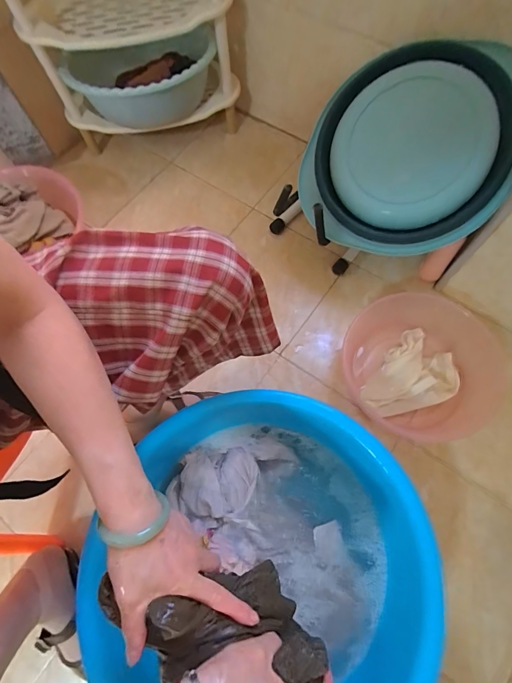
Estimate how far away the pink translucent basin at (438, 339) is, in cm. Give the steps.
Opposite edges: (341, 367), (505, 367)
Actual span ≈ 33.7 cm
Apparent span = 505 - 341 = 164 px
Focal length ≈ 340 px
Distance = focal length · actual span / apparent span = 340 · 33.7 / 164 = 69.9 cm
